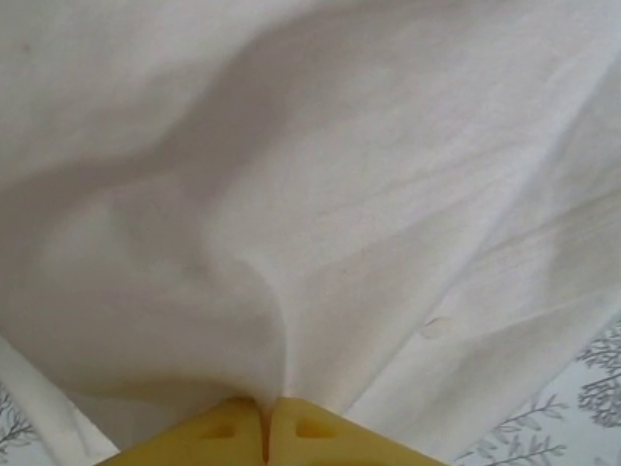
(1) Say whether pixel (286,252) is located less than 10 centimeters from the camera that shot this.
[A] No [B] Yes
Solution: A
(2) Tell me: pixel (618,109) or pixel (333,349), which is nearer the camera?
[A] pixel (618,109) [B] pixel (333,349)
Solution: B
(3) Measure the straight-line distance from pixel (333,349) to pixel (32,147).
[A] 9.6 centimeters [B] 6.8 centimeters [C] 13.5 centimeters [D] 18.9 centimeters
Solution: A
